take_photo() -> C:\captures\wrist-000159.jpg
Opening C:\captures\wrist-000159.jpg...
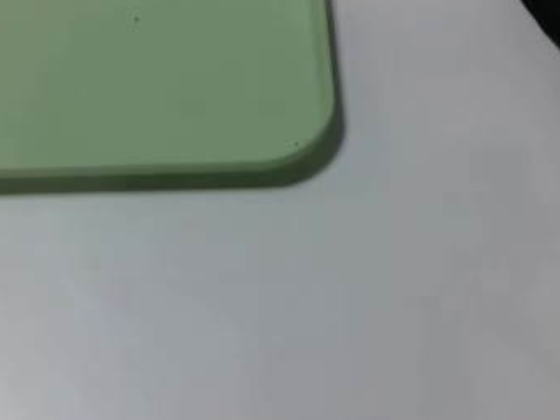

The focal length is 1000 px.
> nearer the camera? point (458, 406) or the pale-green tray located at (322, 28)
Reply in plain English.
It's point (458, 406).
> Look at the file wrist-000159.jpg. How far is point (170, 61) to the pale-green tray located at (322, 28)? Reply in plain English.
0.068 metres or so.
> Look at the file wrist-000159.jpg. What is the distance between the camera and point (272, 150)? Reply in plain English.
Depth: 0.415 metres.
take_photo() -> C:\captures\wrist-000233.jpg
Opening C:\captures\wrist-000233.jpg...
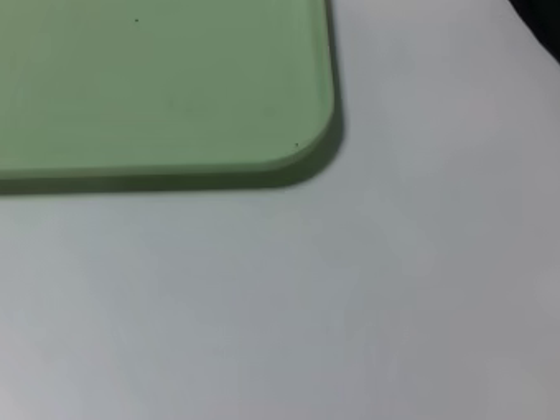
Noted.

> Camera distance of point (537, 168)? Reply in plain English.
Approximately 0.417 metres.
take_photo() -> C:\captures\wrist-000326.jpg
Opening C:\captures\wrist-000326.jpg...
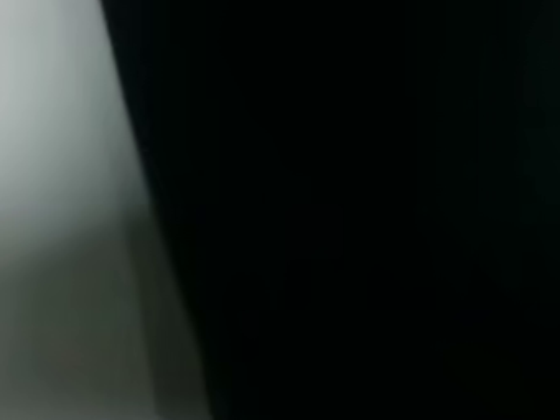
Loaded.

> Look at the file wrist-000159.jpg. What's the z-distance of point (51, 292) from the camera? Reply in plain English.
Maybe 0.383 metres.
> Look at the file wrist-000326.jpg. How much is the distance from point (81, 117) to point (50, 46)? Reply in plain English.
About 0.011 metres.
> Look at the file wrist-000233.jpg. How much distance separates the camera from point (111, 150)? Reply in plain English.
It's roughly 0.414 metres from the lens.
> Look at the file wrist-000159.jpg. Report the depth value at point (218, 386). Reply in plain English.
Estimated at 0.368 metres.
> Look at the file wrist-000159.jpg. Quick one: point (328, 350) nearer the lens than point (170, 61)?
Yep
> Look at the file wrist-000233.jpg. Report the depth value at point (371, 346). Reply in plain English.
Point (371, 346) sits about 0.377 metres away.
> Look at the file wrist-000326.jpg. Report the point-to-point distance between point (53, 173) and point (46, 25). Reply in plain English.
The distance is about 0.021 metres.
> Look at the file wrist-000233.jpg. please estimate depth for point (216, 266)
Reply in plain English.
About 0.392 metres from the camera.
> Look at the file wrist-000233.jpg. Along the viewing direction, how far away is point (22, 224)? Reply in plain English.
That's 0.398 metres.
